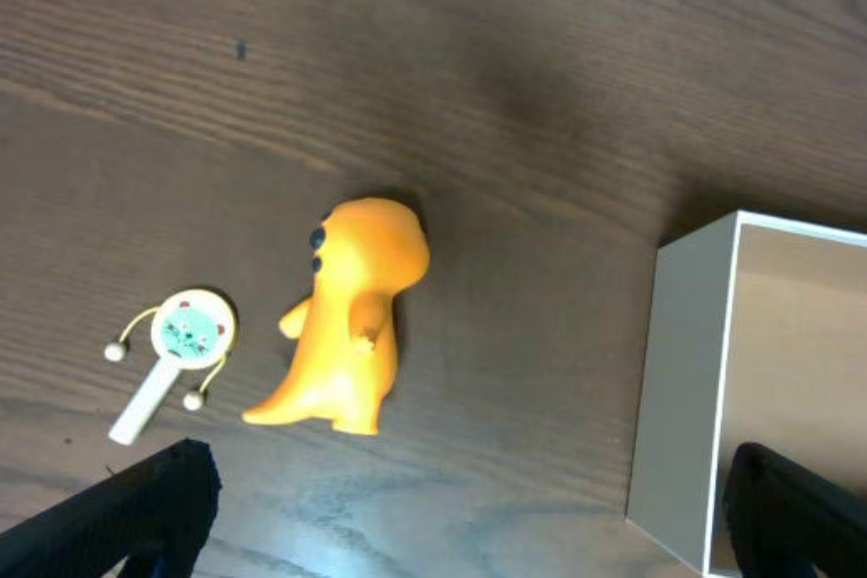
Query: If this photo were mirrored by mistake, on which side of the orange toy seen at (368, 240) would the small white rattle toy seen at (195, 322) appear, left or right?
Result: right
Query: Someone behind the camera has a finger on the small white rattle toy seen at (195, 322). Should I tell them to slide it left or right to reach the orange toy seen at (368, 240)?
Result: right
